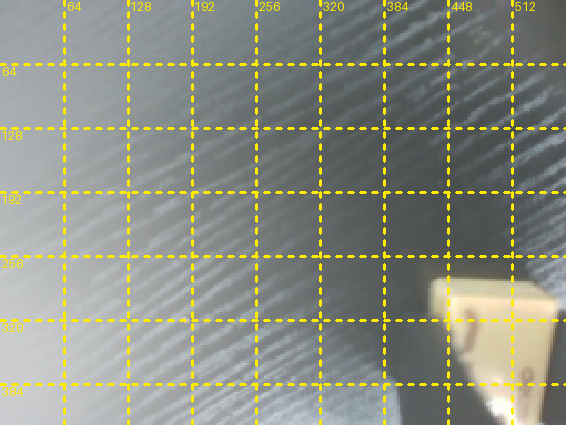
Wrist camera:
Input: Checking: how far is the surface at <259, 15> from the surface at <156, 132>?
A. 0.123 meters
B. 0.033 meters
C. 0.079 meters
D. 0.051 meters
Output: B.
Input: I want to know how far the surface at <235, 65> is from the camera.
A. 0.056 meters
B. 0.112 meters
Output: B.
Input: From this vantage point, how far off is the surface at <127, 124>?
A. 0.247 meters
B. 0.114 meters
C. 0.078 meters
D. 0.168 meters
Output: B.
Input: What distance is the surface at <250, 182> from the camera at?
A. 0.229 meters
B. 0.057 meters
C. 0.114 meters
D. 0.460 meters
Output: C.
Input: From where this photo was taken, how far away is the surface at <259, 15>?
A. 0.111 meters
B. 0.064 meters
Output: A.
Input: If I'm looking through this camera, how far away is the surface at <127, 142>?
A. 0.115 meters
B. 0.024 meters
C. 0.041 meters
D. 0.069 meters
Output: A.
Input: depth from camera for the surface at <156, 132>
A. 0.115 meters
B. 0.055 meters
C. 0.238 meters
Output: A.
